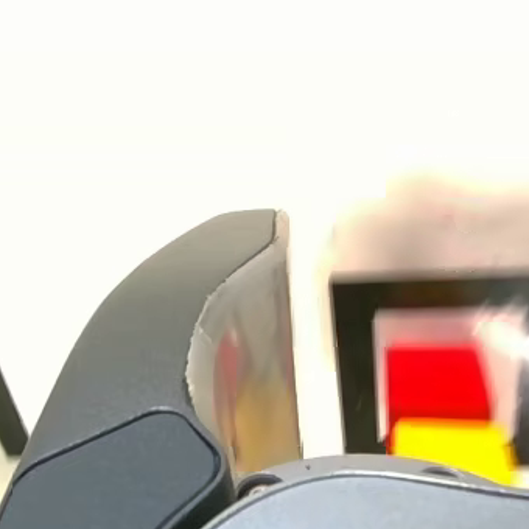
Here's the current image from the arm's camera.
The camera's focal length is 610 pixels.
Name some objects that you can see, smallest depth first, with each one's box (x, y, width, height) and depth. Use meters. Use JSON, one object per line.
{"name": "yellow block", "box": [392, 419, 125, 66], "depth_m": 0.218}
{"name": "red block", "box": [386, 344, 107, 85], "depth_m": 0.243}

